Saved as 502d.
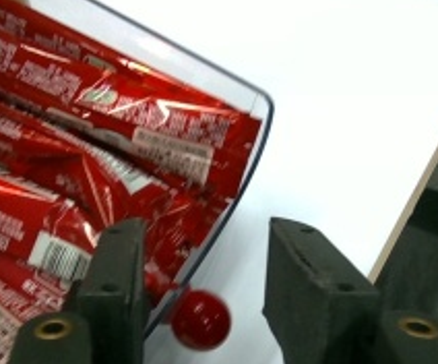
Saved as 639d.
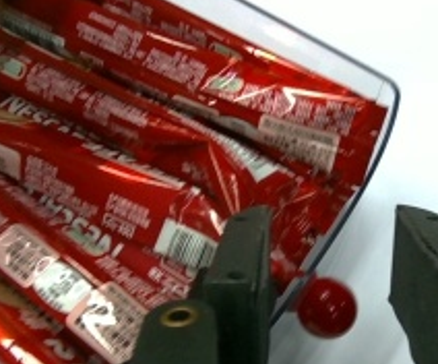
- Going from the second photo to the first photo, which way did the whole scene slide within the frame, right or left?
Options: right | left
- left
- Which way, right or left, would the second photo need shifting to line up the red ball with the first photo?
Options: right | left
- left
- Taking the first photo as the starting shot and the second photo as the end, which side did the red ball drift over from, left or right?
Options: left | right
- left
